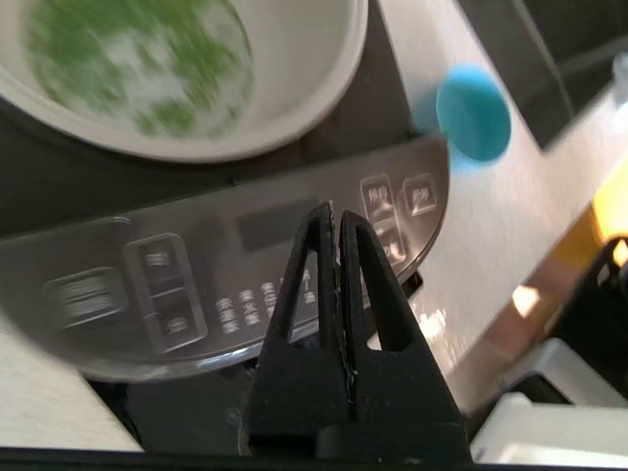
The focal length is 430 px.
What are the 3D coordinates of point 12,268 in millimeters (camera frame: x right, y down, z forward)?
(-105, 11, 140)

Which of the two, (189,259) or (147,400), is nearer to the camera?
(189,259)

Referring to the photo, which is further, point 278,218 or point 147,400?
point 147,400

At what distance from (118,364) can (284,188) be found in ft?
0.310

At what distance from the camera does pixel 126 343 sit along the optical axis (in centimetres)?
15.0

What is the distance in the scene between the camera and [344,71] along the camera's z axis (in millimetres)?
244

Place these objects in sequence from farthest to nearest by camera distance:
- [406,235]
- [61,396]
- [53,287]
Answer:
1. [61,396]
2. [406,235]
3. [53,287]

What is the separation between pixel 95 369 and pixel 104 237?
0.048 m

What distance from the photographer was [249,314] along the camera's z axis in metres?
0.169

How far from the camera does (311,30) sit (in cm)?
28.6

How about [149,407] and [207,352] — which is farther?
[149,407]

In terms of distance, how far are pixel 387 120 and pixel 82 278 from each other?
7.45 inches

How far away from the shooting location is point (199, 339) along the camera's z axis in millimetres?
160

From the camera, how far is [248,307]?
0.169 m

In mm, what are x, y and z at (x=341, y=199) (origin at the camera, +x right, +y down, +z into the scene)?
(12, -16, 195)

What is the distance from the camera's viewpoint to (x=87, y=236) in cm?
14.9

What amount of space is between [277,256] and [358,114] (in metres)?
0.120

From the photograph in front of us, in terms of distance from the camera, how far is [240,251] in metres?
0.170

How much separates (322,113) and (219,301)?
125 mm

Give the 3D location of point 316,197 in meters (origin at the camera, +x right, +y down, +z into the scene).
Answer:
(0.001, -0.017, 0.189)

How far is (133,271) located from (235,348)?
0.049 metres

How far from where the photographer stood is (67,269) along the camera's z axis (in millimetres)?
146

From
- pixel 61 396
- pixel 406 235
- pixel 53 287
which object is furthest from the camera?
pixel 61 396
